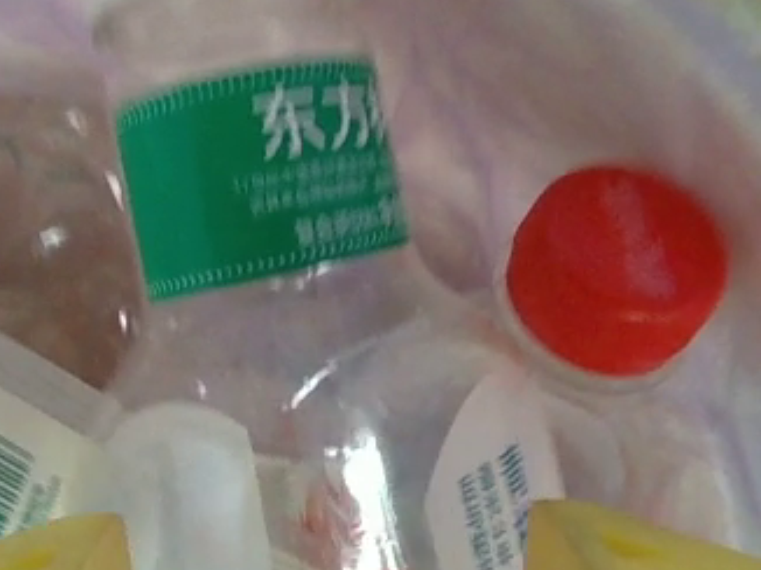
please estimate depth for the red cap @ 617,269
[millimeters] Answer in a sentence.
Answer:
The red cap @ 617,269 sits 128 mm from the camera.
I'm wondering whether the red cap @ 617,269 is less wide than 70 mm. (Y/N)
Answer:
Y
